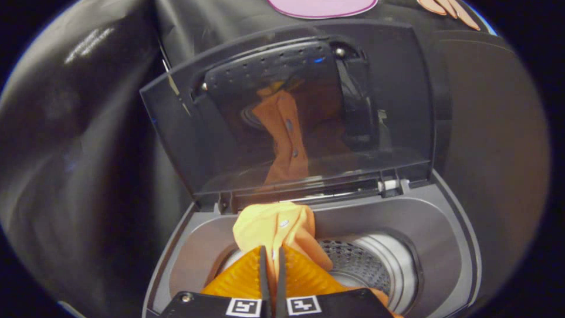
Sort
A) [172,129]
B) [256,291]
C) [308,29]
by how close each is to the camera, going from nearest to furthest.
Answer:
[256,291], [308,29], [172,129]

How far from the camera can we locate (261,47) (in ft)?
0.57

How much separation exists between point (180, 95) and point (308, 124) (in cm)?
16.8

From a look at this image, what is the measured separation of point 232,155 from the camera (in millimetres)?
260

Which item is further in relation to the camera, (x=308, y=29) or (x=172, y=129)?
(x=172, y=129)

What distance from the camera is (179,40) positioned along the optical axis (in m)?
0.32

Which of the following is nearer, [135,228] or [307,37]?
[307,37]

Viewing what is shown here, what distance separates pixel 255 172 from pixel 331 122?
5.21 inches

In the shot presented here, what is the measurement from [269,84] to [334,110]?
0.08 meters

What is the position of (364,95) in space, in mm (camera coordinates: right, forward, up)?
(92, 192, 83)

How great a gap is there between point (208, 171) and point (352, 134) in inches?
8.48

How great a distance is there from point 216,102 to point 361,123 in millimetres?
175

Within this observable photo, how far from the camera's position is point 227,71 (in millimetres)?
190

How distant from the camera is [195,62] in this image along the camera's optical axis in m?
0.19

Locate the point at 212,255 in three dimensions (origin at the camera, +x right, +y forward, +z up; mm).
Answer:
(-94, 216, -148)

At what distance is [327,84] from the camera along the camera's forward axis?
190 millimetres

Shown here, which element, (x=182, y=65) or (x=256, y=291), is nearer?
(x=256, y=291)

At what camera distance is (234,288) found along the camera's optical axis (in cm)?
7.5

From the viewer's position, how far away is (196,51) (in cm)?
34.4

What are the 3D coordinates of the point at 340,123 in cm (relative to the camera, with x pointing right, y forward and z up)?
(6.8, 21.6, 4.8)

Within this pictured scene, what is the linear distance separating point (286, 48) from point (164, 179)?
0.36m

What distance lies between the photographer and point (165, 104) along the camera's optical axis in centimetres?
22.1

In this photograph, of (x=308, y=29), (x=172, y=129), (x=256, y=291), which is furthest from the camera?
(x=172, y=129)
